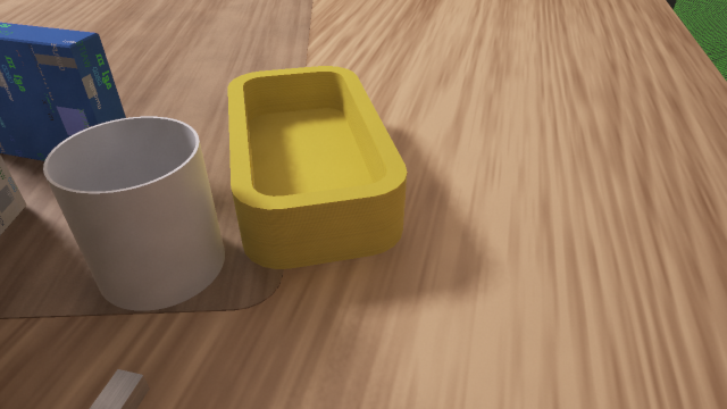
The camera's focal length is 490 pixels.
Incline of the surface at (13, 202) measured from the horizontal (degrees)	90 deg
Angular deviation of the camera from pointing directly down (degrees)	52 deg
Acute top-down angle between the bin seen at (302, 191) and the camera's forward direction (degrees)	13 deg
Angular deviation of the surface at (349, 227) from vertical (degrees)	0 deg
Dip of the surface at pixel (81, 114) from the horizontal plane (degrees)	90 deg
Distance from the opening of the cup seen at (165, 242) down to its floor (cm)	5.3 centimetres
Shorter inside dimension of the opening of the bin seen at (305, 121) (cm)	5.6 centimetres
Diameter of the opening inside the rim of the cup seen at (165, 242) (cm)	4.9 centimetres
